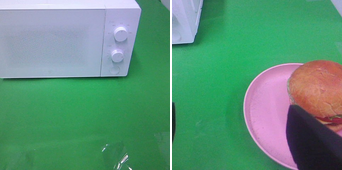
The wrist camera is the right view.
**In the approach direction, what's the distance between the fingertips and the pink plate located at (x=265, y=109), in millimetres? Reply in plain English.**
Depth-wise, along the approach, the pink plate located at (x=265, y=109) lies in front of the fingers by 228 mm.

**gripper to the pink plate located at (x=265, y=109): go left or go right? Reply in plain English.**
To reach the pink plate located at (x=265, y=109), the hand has to go right.

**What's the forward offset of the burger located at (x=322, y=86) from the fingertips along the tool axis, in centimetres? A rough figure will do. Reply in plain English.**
The burger located at (x=322, y=86) lies ahead of the gripper tips, along the gripper axis, by 16 cm.

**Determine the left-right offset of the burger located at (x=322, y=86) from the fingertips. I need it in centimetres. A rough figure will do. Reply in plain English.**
Relative to the jaws, the side-to-side position of the burger located at (x=322, y=86) is 13 cm to the right.

